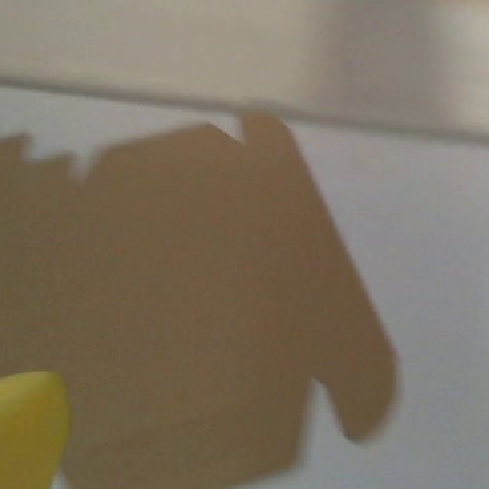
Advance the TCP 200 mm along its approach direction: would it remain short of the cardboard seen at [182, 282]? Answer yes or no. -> Yes
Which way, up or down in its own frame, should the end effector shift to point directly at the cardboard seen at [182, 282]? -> down
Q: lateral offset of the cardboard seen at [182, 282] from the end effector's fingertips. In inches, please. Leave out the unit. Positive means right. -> -4.1
